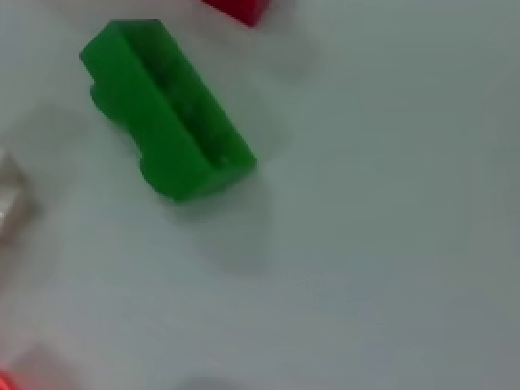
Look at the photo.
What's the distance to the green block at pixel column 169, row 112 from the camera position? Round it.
That's 8 in.

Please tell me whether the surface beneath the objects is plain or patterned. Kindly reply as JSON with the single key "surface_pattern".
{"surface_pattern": "plain"}

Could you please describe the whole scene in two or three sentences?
A green block with a hollow channel and rounded bumps along one side lies on a plain, pale grey surface. Parts of other items show at the edges: something red at the top, something whitish at the left and something bright red in the bottom left corner. The right side of the surface is empty.

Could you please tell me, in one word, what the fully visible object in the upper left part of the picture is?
Block

